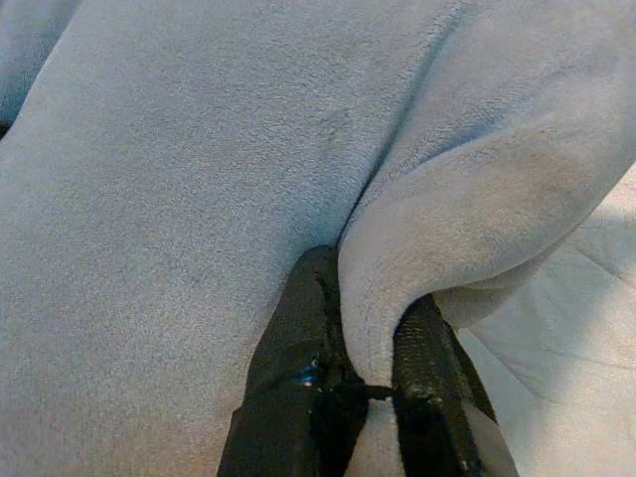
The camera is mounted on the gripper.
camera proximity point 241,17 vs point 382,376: point 382,376
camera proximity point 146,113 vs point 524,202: point 524,202
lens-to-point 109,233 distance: 0.098 metres
